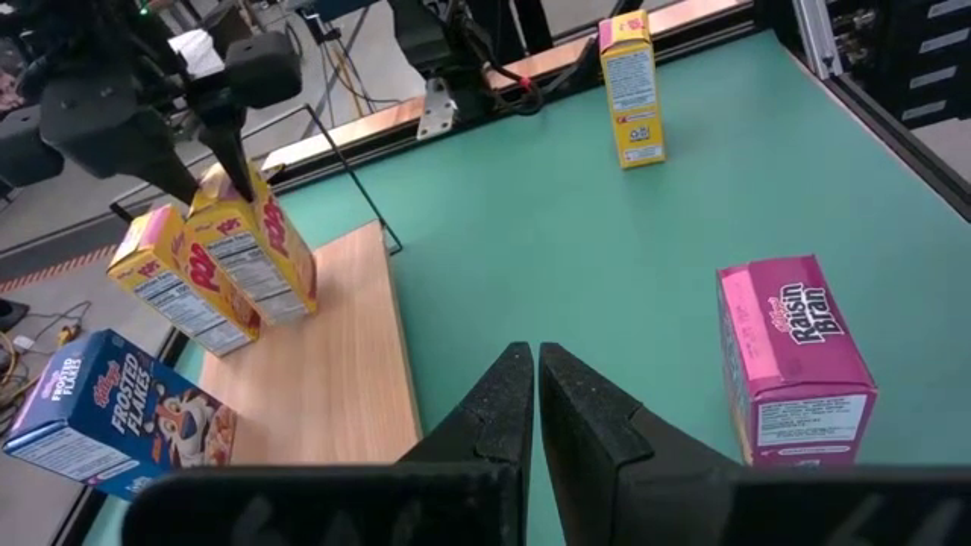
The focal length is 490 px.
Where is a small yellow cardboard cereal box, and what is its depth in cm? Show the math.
Pixel: (248, 235)
Edges: (203, 175), (312, 312)
Span in pixels = √((312 − 203)² + (312 − 175)²) = 175 px
Real span ≈ 14.1 cm
Depth = focal length × real span / span in pixels = 490 × 14.1 / 175 = 39.5 cm
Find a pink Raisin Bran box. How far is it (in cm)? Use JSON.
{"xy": [800, 387], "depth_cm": 18.2}
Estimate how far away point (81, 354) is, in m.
0.293
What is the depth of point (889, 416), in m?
0.269
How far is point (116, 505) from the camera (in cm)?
42.8
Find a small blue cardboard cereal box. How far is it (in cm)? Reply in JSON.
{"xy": [119, 423], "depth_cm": 28.9}
